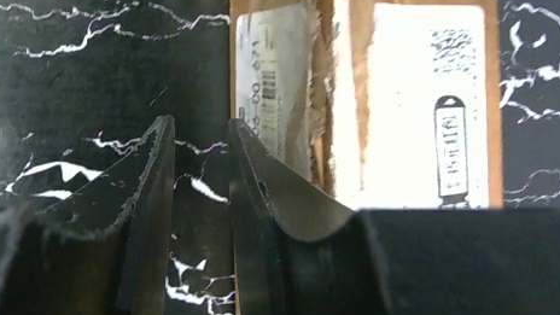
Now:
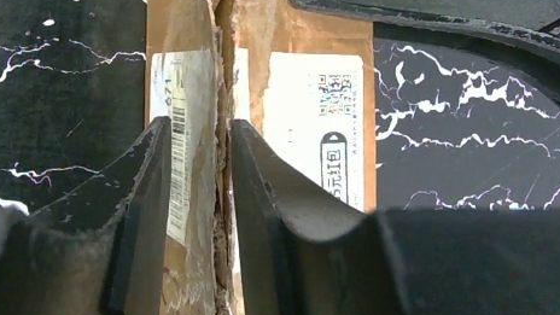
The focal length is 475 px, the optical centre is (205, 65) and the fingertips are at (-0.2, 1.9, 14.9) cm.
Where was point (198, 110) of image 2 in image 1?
[291, 71]
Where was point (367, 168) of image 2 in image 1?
[491, 137]
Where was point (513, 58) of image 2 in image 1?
out of view
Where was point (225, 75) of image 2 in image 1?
[322, 29]
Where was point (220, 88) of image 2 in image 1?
[314, 45]
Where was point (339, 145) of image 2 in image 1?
[457, 110]
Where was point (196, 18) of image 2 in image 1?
out of view
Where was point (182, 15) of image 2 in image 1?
out of view
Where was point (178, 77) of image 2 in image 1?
[266, 38]
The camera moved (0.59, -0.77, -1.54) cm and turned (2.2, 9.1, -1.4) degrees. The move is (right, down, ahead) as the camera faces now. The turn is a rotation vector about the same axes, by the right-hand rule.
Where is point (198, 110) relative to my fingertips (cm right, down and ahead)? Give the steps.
Match in image 1: (291, 71)
Lens distortion: small
Corrected for the turn = (291, 71) rotated by (-2.2, -9.1, 1.4) degrees = (214, 90)
Parallax in y = 90 - 110 = -20 px
Pixels from centre = 90 - 65 = 25 px
Depth = (focal length · move down - pixels from centre · move ahead) / parallax = (475 · (-0.77) - 25 · (-1.54)) / (-20) = (-365.75 - (-38.5)) / (-20) = -327.25 / (-20) = 16.4 cm
Right of the camera = (x - centre x) · depth / focal length = (198 - 205) · 16.4 / 475 = -0.2 cm
Down from the camera = (y - centre y) · depth / focal length = (110 - 65) · 16.4 / 475 = 1.6 cm
Offset = (right, down, depth) - fingertips = (-0.2, 1.6, 16.4) - (-0.2, 1.9, 14.9) = (0.0, -0.3, 1.5) cm
Between the fingers? maybe
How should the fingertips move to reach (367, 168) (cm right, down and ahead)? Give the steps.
Match in image 1: (491, 137)
Lens distortion: small, but there's too little parallax to triangulate reliably
Depth ≈ 18.9 cm
Right of the camera = (x - centre x) · depth / focal length = (367 - 205) · 18.9 / 475 = 6.4 cm
Down from the camera = (y - centre y) · depth / focal length = (168 - 65) · 18.9 / 475 = 4.1 cm
Offset = (right, down, depth) - fingertips = (6.4, 4.1, 18.9) - (-0.2, 1.9, 14.9) = (6.6, 2.2, 4.0) cm
Between the fingers? no
